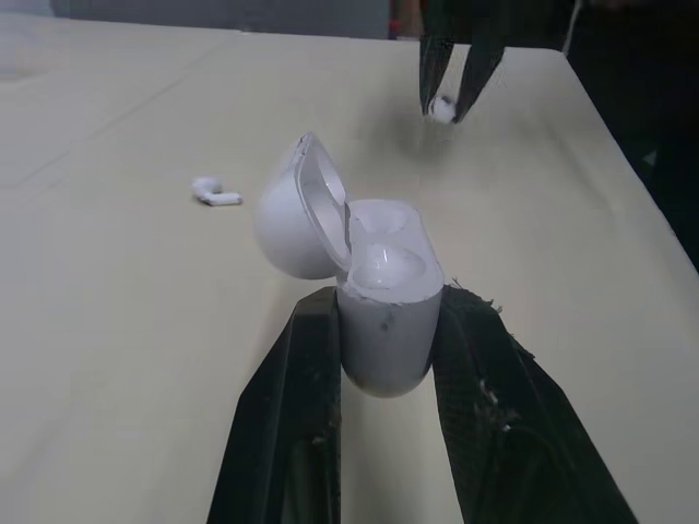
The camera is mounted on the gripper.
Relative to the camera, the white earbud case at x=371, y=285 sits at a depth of 0.08 m.
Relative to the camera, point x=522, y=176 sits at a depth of 0.29 m.
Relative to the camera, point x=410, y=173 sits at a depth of 0.29 m.
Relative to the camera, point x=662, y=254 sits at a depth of 0.24 m.
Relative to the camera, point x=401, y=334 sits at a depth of 0.08 m.
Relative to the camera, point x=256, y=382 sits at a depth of 0.07 m.
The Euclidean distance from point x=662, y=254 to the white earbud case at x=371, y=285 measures 0.24 m.
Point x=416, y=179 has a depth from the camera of 0.28 m.
